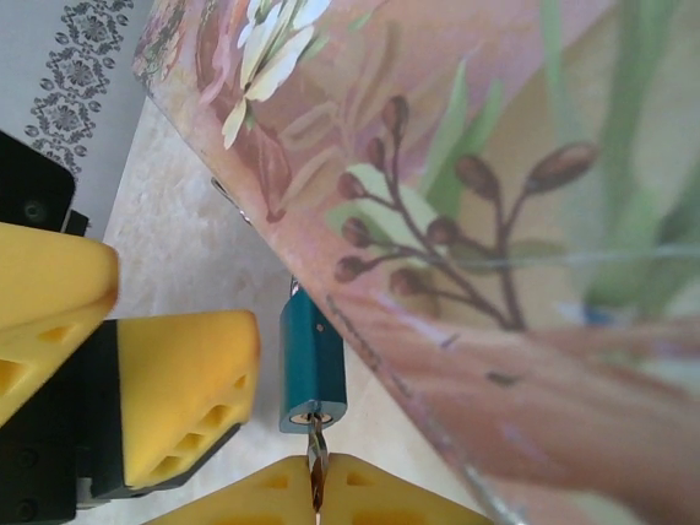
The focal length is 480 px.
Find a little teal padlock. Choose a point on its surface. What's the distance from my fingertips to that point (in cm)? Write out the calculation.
Where the fingertips would meet: at (312, 481), depth ≈ 9.3 cm
Little teal padlock: at (313, 348), depth ≈ 8.5 cm
Ahead = object depth − fingertip depth = 8.5 − 9.3 = -0.8 cm
Right of the fingertips ≈ 0.0 cm
Down from the fingertips ≈ -2.7 cm
Total distance = √(ahead² + right² + down²) = √((-0.8)² + 0.0² + (-2.7)²) = 2.8 cm
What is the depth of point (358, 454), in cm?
15.6
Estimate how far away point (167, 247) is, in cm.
36.2
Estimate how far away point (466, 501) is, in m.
0.12
